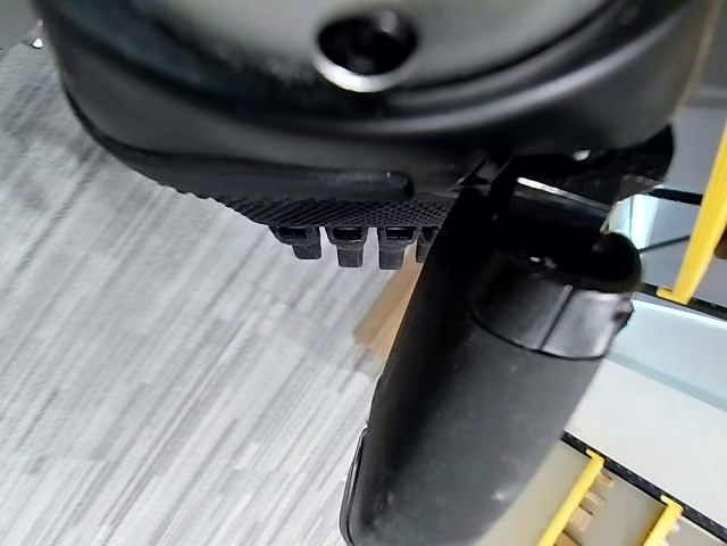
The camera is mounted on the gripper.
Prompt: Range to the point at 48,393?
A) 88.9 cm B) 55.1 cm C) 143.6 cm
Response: B)

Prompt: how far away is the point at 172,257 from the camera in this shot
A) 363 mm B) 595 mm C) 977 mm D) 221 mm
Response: B)

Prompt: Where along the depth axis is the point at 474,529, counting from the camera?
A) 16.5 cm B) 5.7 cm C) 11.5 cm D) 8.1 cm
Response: D)

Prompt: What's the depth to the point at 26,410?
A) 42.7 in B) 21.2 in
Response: B)

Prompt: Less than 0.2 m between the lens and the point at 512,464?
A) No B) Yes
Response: B)

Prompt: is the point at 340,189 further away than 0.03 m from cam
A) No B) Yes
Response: B)

